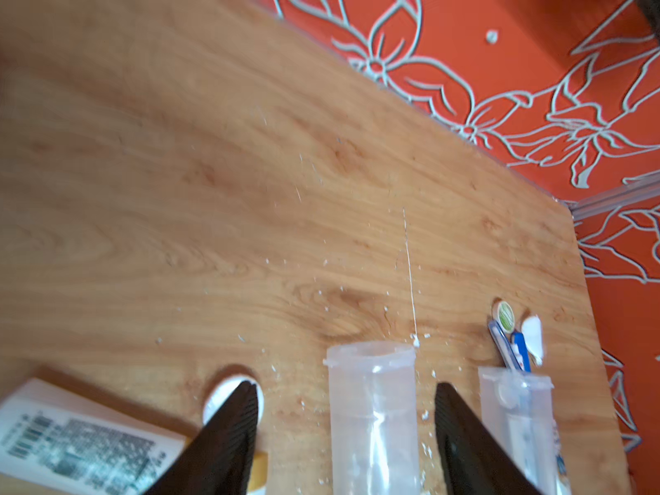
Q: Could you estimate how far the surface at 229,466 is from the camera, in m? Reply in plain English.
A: The range from the camera to the surface at 229,466 is 0.080 metres.
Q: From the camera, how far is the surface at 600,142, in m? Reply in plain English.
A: From where the picture was taken, the surface at 600,142 is about 0.523 metres away.
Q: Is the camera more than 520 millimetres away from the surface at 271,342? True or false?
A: false
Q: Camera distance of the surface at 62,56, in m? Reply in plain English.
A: The range from the camera to the surface at 62,56 is 0.249 metres.
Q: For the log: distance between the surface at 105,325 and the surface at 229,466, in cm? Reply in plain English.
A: Measured point to point, the surface at 105,325 and the surface at 229,466 are 19.3 centimetres apart.
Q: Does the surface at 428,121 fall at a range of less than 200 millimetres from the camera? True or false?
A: false
